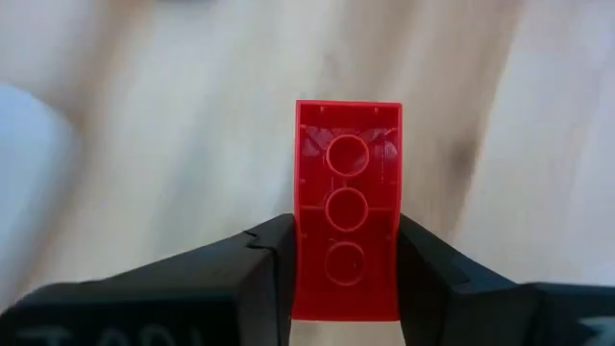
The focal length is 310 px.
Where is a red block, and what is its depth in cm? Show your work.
Location: (349, 131)
Endpoints: (346, 320), (349, 102)
Size in the image = sqrt((349 - 346)^2 + (320 - 102)^2) = 218 px
Real size: about 6.7 cm
Depth = focal length * real size / size in the image = 310 * 6.7 / 218 = 9.5 cm
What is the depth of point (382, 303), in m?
0.09
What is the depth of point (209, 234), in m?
0.15
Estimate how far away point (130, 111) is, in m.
0.16
